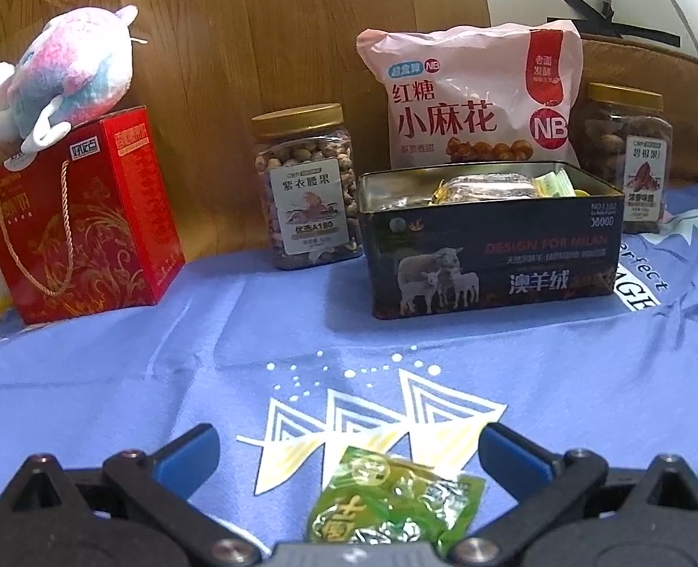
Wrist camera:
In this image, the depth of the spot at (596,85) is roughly 14.0 in.
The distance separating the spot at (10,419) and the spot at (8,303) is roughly 9.0 in.
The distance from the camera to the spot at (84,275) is 14.7 in.
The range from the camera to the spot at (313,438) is 8.3 in.
